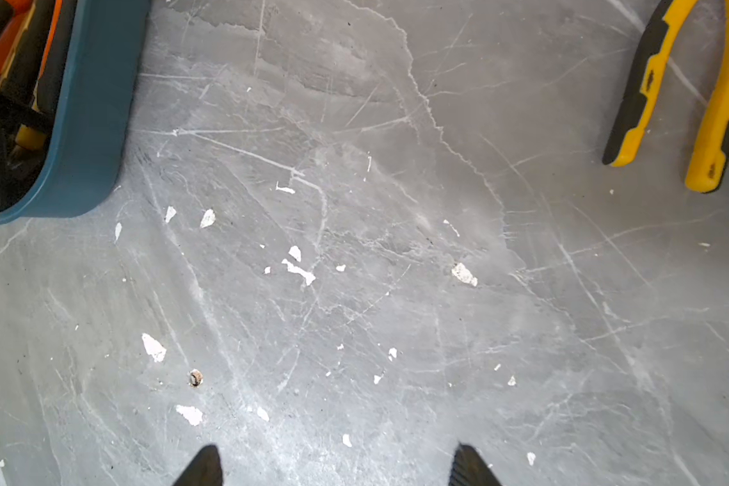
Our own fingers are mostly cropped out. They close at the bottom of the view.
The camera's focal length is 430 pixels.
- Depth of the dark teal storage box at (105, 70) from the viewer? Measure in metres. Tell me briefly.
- Maybe 0.267 metres.
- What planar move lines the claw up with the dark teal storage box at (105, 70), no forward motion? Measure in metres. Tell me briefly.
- Move the gripper 0.139 metres left and 0.048 metres up.
